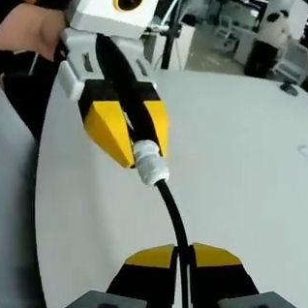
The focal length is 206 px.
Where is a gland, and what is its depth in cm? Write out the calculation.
Location: (150, 164)
Edges: (136, 169), (161, 156)
Apparent size = sqrt((161 - 136)^2 + (169 - 156)^2) = 28 px
Real size ≈ 1.9 cm
Depth = focal length * real size / apparent size = 206 * 1.9 / 28 = 14.0 cm
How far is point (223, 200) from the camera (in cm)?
30.4
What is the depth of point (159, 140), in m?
0.15
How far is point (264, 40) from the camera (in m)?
2.99
